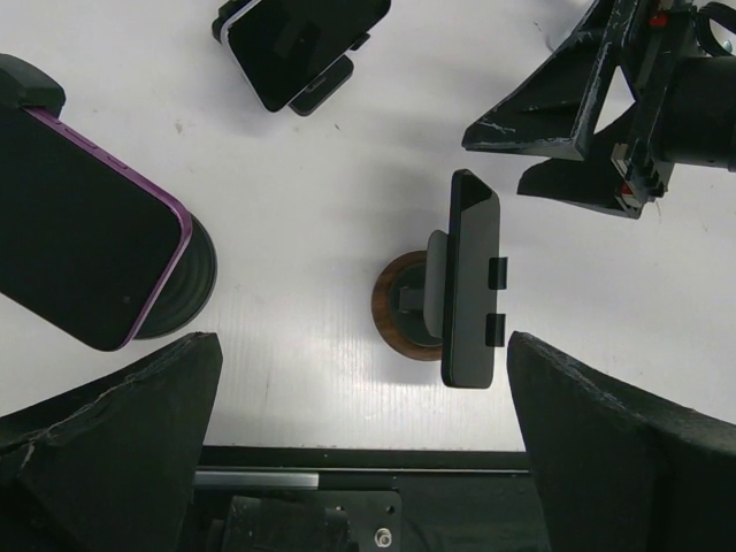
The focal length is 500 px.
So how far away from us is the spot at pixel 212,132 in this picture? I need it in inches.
16.7 in.
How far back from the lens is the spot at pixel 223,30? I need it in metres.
0.330 m.
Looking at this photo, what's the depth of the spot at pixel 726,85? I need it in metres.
0.248 m.
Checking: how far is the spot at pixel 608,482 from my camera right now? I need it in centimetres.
8.5 cm.
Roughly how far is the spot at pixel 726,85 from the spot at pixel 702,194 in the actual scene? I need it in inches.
11.7 in.
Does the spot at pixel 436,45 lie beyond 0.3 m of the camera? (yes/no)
Yes.
